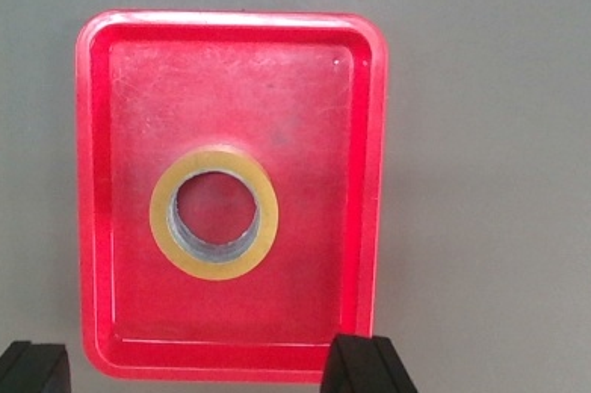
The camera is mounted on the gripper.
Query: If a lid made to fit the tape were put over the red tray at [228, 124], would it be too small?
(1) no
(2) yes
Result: (2) yes
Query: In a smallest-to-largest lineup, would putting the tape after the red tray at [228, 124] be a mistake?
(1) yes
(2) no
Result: (1) yes
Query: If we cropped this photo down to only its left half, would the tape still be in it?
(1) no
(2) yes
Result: (2) yes
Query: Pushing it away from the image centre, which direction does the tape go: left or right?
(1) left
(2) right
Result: (1) left
